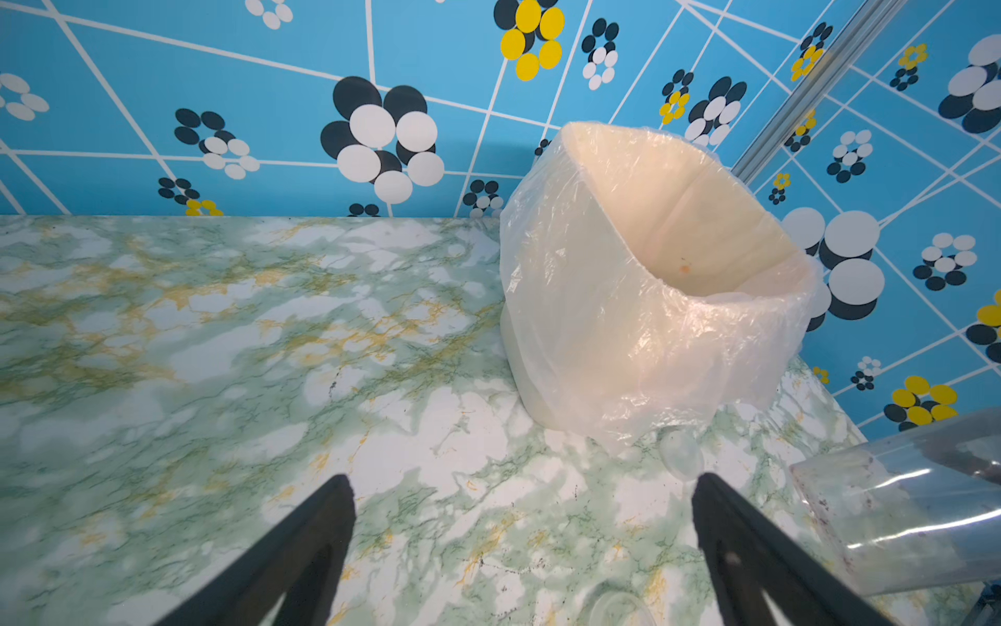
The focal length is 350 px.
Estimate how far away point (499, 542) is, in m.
0.343
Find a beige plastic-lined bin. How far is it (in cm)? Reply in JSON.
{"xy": [596, 335], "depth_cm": 24.2}
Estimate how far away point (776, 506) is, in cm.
46.7
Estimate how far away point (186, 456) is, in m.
0.306
